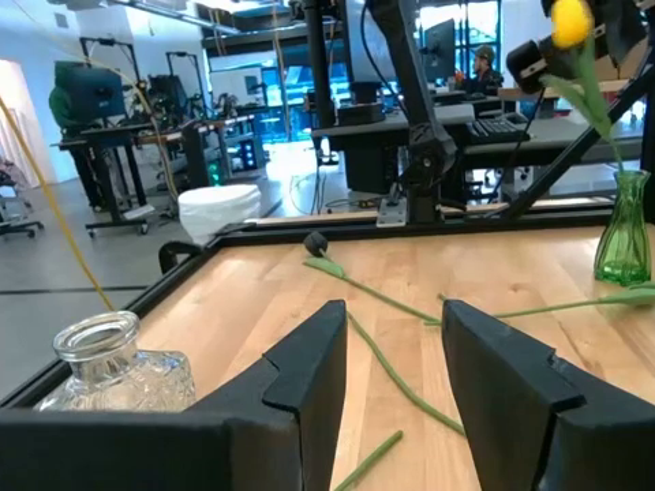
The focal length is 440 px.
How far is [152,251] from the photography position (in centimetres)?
373.2

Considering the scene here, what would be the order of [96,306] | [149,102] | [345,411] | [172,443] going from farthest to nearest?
[149,102] > [96,306] > [345,411] > [172,443]

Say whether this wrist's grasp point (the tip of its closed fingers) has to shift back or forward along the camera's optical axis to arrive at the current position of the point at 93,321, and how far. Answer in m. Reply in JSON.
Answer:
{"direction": "forward", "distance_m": 0.168}

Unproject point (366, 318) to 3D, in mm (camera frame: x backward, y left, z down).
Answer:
(-501, -45, 83)

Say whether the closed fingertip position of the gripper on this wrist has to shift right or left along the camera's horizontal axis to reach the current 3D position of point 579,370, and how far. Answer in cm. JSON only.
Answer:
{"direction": "right", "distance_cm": 2.2}

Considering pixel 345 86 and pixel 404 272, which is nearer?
pixel 404 272

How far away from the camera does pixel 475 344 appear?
0.084m

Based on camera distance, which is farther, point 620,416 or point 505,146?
point 505,146

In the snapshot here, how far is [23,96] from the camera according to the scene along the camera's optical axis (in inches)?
187.73

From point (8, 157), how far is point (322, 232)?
556.8 cm

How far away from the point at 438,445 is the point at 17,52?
19.450 ft

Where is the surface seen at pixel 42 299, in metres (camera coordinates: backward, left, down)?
(-3.031, 1.874, 0.357)

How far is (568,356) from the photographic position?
38.2 centimetres

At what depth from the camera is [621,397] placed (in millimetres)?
58

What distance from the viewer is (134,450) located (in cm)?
3.5

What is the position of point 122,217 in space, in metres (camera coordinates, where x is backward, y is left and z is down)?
(-4.374, 1.961, -0.267)

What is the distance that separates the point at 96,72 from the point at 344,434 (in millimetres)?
4579

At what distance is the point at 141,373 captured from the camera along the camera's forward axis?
0.271m

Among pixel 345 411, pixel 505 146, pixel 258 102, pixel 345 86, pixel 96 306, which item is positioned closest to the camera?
pixel 345 411

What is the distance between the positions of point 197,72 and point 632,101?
514.8 centimetres

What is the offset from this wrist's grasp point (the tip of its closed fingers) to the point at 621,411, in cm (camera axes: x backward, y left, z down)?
(5.4, -2.1, 0.1)

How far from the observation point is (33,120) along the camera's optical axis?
4.877 metres

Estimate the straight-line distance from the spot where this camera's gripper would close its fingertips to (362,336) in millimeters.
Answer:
364

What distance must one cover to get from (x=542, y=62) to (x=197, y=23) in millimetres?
5517

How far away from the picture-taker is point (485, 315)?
3.55 inches

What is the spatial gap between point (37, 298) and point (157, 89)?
2.393 meters

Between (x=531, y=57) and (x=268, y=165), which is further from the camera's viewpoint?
(x=268, y=165)
